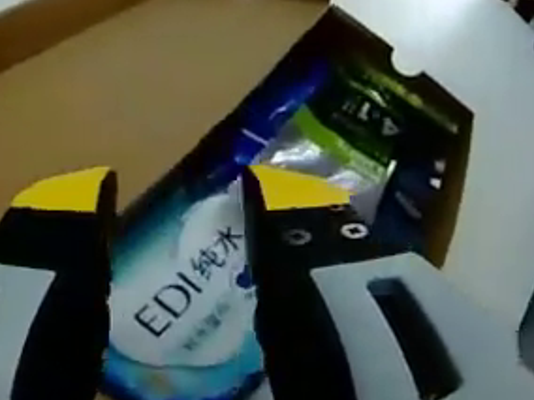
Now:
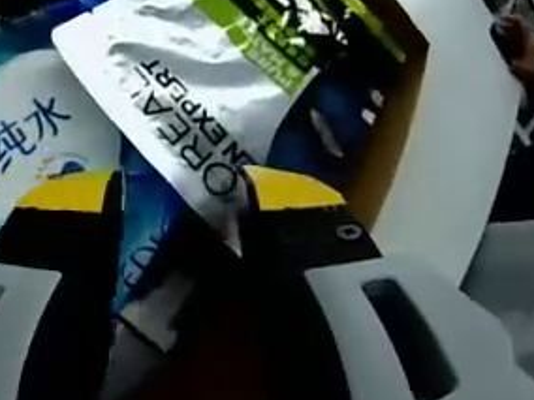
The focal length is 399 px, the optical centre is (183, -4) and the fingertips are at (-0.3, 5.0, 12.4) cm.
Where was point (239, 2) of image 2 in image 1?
[336, 129]
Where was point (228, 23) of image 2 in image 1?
[332, 147]
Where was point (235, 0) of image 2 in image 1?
[333, 128]
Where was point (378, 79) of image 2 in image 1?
[439, 151]
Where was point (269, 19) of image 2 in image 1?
[358, 135]
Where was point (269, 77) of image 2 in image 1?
[365, 178]
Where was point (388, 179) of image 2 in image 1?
[452, 226]
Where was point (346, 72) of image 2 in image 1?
[414, 153]
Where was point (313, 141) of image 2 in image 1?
[399, 213]
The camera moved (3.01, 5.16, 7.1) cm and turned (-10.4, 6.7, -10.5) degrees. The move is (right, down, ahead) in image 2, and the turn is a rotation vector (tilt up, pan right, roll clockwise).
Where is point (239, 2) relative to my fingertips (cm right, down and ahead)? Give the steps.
Same point in image 1: (336, 129)
Lens distortion: too large to triangulate
Depth ≈ 17.7 cm
Right of the camera = (x − centre x) × depth ÷ focal length = (239 − 183) × 17.7 ÷ 399 = 2.5 cm
Down from the camera = (y − centre y) × depth ÷ focal length = (2 − (-4)) × 17.7 ÷ 399 = 0.3 cm
Offset = (right, down, depth) − fingertips = (2.5, 0.3, 17.7) − (-0.3, 5.0, 12.4) = (2.8, -4.7, 5.3) cm
Is that point where the fingertips would close? no
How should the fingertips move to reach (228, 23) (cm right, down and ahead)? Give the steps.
Same point in image 1: (332, 147)
Lens distortion: too large to triangulate
Depth ≈ 16.8 cm
Right of the camera = (x − centre x) × depth ÷ focal length = (228 − 183) × 16.8 ÷ 399 = 1.9 cm
Down from the camera = (y − centre y) × depth ÷ focal length = (23 − (-4)) × 16.8 ÷ 399 = 1.1 cm
Offset = (right, down, depth) − fingertips = (1.9, 1.1, 16.8) − (-0.3, 5.0, 12.4) = (2.2, -3.9, 4.4) cm
Is that point where the fingertips would close? no
